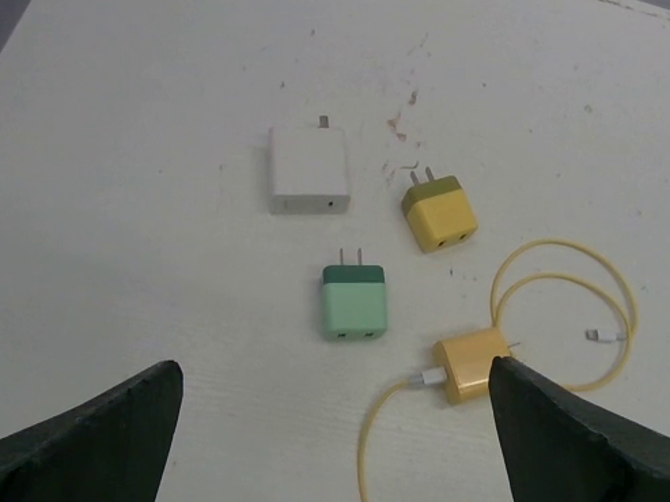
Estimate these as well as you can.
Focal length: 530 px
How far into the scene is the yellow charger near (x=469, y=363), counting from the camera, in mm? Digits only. 340
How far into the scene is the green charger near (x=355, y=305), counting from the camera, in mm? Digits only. 338
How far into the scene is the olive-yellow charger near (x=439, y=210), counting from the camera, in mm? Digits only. 374
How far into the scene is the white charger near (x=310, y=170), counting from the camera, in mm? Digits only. 366
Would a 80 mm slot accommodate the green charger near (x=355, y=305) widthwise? Yes.
